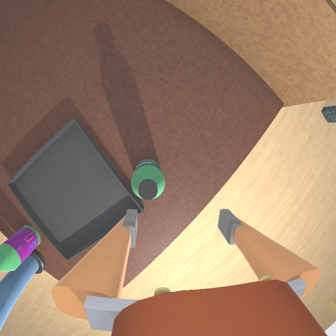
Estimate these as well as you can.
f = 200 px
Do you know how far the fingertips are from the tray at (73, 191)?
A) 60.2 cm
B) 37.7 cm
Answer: B) 37.7 cm
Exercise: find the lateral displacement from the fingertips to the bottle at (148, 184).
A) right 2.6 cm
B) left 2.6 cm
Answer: B) left 2.6 cm
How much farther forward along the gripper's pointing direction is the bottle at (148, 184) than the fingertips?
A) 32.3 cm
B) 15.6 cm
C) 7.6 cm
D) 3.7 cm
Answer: B) 15.6 cm
